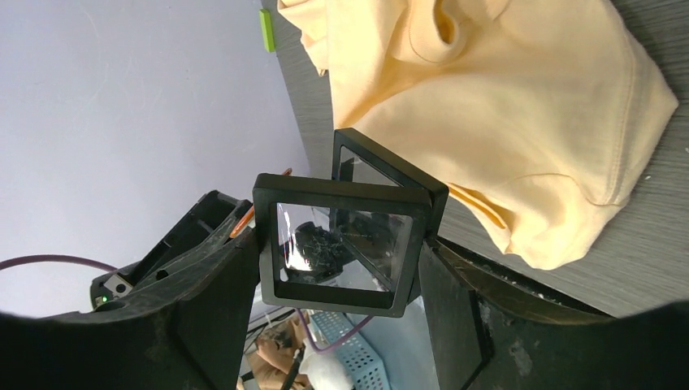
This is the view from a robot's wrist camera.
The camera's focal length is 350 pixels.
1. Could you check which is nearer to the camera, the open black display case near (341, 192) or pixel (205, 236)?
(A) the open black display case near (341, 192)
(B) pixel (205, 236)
(A)
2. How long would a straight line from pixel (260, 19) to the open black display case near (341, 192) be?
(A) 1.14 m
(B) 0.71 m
(B)
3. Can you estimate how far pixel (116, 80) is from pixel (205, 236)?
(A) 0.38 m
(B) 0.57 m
(B)
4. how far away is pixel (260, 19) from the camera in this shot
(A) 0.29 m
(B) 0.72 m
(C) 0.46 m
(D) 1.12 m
(B)
